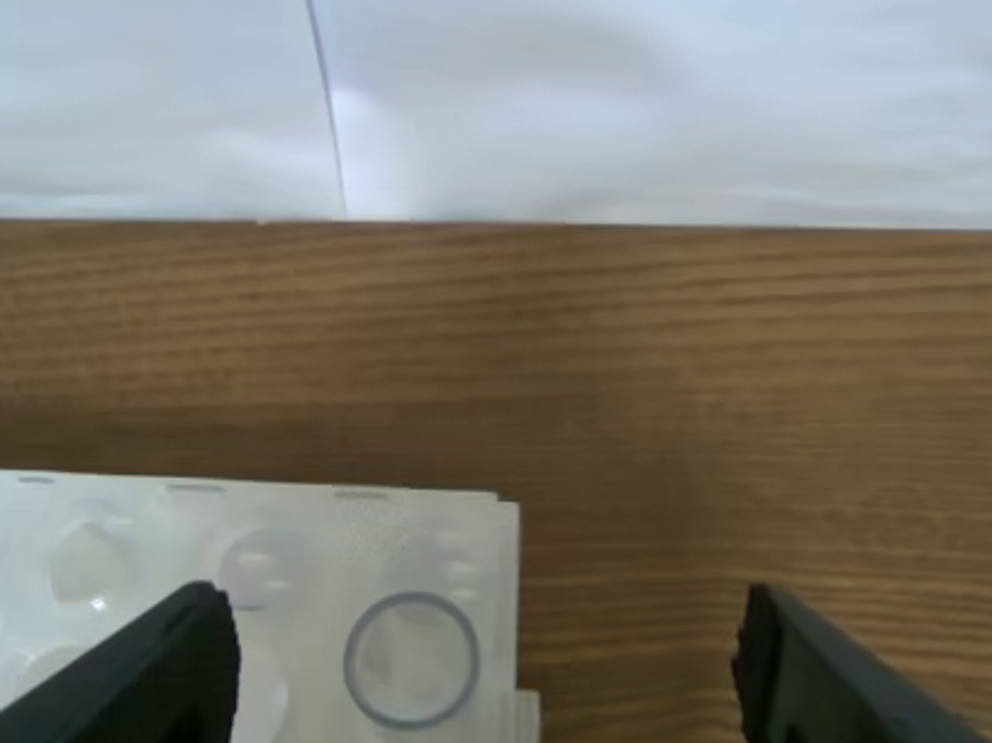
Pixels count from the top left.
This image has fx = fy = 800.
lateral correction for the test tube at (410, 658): left
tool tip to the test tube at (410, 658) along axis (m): 0.02
